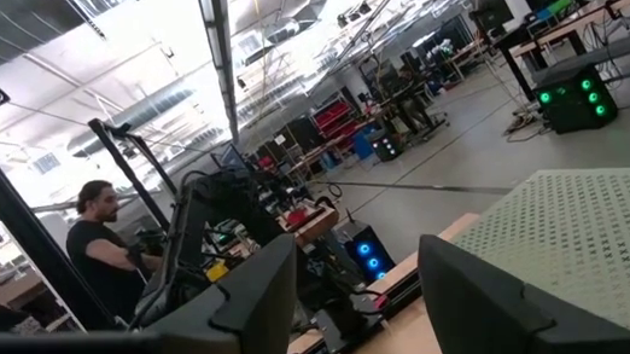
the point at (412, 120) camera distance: 5.722m
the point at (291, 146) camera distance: 5.585m
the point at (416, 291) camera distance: 0.766m
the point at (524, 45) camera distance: 3.301m
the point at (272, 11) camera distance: 4.971m
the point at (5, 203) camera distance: 0.648m
